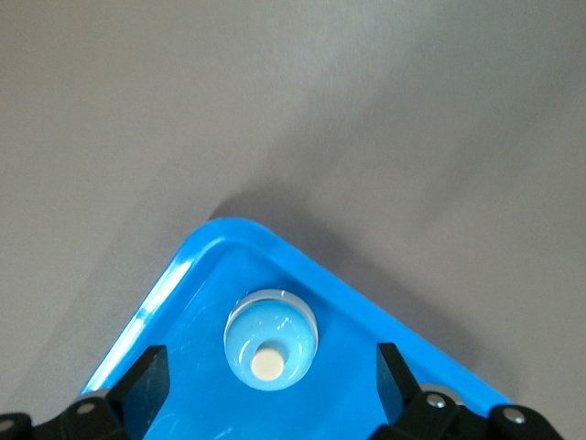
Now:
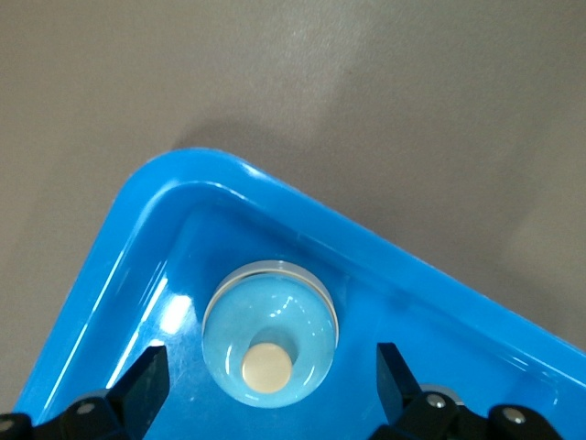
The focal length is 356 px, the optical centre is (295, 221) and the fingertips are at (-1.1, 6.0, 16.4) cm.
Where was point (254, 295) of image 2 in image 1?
[263, 315]
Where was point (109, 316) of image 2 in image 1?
[163, 317]
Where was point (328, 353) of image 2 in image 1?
[308, 359]
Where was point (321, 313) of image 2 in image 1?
[307, 331]
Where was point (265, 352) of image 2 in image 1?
[267, 354]
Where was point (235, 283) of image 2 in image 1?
[251, 304]
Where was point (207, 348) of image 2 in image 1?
[228, 345]
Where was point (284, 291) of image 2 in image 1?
[283, 314]
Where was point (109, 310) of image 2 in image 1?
[164, 314]
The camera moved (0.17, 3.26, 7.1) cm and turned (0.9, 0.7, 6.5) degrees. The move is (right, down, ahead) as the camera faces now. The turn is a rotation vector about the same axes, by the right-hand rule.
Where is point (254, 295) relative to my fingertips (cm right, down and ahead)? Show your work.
In image 1: (263, 315)
Lens distortion: small
With the camera's turn undone = (263, 315) rotated by (-0.9, -0.7, -6.5) degrees = (270, 324)
Parallax in y = 324 - 295 = 29 px
Pixels from centre = 324 - 221 = 103 px
Depth = (focal length * move down - pixels from centre * move ahead) / parallax = (356 * 3.26 - 103 * 7.1) / 29 = (1160.56 - 731.3) / 29 = 429.26 / 29 = 14.8 cm
Right of the camera = (x - centre x) * depth / focal length = (254 - 295) * 14.8 / 356 = -1.7 cm
Down from the camera = (y - centre y) * depth / focal length = (295 - 221) * 14.8 / 356 = 3.1 cm
Offset = (right, down, depth) - fingertips = (-1.7, 3.1, 14.8) - (-1.1, 6.0, 16.4) = (-0.6, -2.9, -1.6) cm
Between the fingers? no
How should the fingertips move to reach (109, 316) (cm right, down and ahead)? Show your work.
In image 1: (163, 317)
Lens distortion: small
With the camera's turn undone = (163, 317) rotated by (-0.9, -0.7, -6.5) degrees = (170, 338)
Parallax in x = 170 - 109 = 61 px
Pixels from centre = 170 - 295 = -125 px
Depth = (focal length * move right - pixels from centre * move ahead) / parallax = (356 * 0.17 - (-125) * 7.1) / 61 = (60.52 - (-887.5)) / 61 = 948.02 / 61 = 15.5 cm
Right of the camera = (x - centre x) * depth / focal length = (109 - 295) * 15.5 / 356 = -8.1 cm
Down from the camera = (y - centre y) * depth / focal length = (316 - 221) * 15.5 / 356 = 4.1 cm
Offset = (right, down, depth) - fingertips = (-8.1, 4.1, 15.5) - (-1.1, 6.0, 16.4) = (-7.0, -1.9, -0.9) cm
Between the fingers? no
